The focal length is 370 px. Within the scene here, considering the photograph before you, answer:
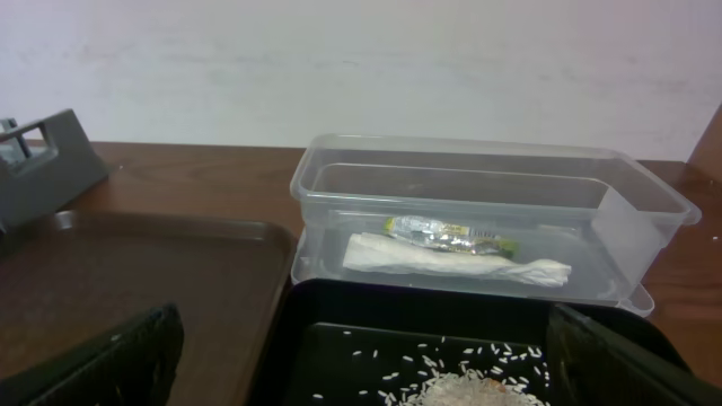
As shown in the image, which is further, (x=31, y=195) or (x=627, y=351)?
(x=31, y=195)

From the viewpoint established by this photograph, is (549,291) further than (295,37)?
No

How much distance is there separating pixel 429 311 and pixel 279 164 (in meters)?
0.361

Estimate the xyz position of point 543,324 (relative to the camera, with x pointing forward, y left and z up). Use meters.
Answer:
(0.284, -0.145, -0.096)

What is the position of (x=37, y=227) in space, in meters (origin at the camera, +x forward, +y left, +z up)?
(0.397, 0.350, -0.028)

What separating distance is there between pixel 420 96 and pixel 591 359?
54.0 centimetres

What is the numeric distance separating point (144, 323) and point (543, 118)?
63.7cm

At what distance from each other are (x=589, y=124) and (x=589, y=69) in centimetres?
9.1

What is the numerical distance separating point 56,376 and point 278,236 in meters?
0.338

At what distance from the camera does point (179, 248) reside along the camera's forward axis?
0.379 m

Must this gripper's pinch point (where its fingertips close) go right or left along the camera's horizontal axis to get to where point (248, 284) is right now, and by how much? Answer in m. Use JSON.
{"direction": "left", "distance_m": 0.100}

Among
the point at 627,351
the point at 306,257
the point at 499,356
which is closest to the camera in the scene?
the point at 627,351

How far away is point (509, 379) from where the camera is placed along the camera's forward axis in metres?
0.262

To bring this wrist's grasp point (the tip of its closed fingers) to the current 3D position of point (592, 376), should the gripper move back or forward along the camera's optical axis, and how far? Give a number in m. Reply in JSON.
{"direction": "back", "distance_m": 0.019}

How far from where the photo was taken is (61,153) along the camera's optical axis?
44.4 centimetres

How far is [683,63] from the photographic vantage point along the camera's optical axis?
1.777ft

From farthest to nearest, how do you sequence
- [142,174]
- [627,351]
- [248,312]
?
[142,174]
[248,312]
[627,351]

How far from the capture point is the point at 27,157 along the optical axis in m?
0.415

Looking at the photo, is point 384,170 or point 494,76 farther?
point 494,76

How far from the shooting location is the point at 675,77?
0.552 meters

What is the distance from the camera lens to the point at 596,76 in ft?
1.817

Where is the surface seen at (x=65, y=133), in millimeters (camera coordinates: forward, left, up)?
(449, 361, 84)

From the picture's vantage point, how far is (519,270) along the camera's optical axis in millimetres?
326

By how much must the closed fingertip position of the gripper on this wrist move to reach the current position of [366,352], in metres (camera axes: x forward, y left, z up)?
(0.185, -0.007, -0.081)

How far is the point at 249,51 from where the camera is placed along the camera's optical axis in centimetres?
54.6

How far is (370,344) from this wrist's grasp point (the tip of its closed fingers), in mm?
206

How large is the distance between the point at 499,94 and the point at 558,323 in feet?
1.800
